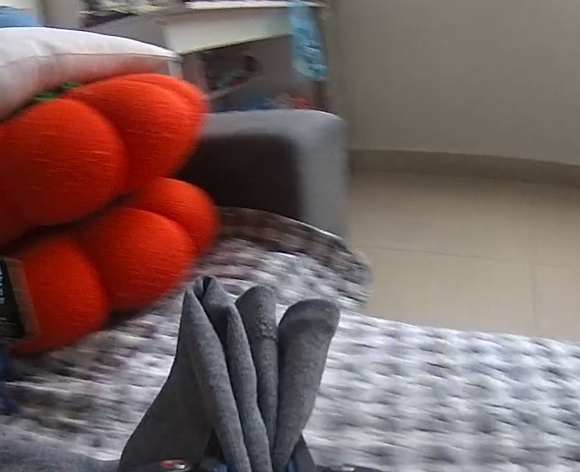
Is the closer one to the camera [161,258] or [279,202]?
[161,258]

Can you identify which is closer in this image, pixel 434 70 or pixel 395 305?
pixel 395 305

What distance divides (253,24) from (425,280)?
2.969 feet

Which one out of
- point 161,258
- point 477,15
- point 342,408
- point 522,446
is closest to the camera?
point 522,446

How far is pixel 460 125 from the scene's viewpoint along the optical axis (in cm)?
203.0

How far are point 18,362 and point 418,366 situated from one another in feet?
1.263

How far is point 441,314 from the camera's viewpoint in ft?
4.008

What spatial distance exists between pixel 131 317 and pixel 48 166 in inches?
7.02

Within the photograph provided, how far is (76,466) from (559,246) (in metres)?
1.611

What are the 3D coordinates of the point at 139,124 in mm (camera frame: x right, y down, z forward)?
(-148, -115, 493)

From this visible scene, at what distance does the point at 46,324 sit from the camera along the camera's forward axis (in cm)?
44.3

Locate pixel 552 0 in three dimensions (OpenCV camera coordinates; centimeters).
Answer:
(103.0, -96.1, 168.3)

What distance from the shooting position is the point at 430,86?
79.06 inches

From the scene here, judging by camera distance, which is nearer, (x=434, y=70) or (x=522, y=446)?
(x=522, y=446)

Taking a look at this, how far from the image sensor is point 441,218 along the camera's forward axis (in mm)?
1732

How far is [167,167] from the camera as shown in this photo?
542mm

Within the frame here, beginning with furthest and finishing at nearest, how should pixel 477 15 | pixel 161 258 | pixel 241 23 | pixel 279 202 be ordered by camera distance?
1. pixel 477 15
2. pixel 241 23
3. pixel 279 202
4. pixel 161 258

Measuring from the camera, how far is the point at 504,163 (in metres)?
2.014

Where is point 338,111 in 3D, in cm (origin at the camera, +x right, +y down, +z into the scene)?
(21.2, -53.8, 216.4)

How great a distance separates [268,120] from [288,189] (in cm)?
12.2

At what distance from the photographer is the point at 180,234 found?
55.1 cm

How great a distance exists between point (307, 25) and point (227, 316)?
1.769 meters

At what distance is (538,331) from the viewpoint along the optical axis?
43.76 inches
